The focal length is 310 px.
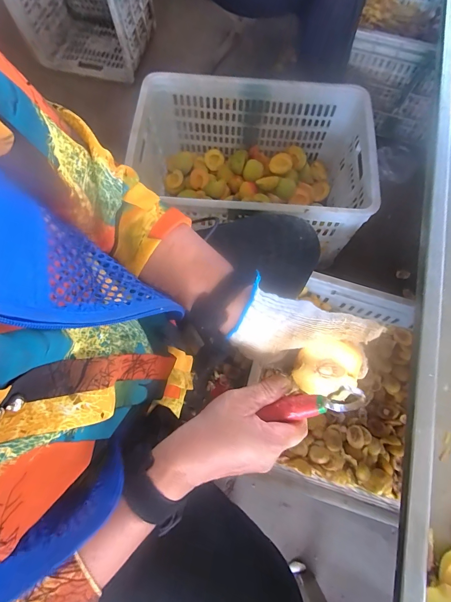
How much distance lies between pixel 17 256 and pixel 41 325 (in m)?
0.041

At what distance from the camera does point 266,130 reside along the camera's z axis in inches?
32.79

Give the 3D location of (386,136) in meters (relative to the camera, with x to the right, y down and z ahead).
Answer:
(0.540, -0.551, 1.039)

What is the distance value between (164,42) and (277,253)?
52.09 inches

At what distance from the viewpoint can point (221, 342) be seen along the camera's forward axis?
0.324m

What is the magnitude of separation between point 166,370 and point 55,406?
120 millimetres

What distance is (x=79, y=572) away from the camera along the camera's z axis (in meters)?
0.214

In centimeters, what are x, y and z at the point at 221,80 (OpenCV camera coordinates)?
(-1.0, -50.9, 71.8)

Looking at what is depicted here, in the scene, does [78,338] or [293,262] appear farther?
[293,262]

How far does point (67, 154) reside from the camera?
0.237 meters

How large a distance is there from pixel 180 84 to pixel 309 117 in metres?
0.327

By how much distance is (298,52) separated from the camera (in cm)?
105.6

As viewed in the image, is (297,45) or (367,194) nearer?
(367,194)

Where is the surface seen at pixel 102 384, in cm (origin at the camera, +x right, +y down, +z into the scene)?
(-8.7, 5.9, 22.0)

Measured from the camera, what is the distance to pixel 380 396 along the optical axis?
0.621m

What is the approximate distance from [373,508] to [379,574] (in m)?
0.352

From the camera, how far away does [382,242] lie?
91.4cm

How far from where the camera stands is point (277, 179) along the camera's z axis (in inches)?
33.04

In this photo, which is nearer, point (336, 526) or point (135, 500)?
point (135, 500)

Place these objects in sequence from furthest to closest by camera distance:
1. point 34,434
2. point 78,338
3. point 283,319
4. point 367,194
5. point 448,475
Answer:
point 367,194, point 448,475, point 283,319, point 78,338, point 34,434

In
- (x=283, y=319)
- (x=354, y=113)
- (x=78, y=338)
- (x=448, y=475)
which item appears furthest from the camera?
(x=354, y=113)

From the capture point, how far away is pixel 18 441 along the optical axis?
6.59 inches

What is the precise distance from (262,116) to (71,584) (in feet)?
2.978
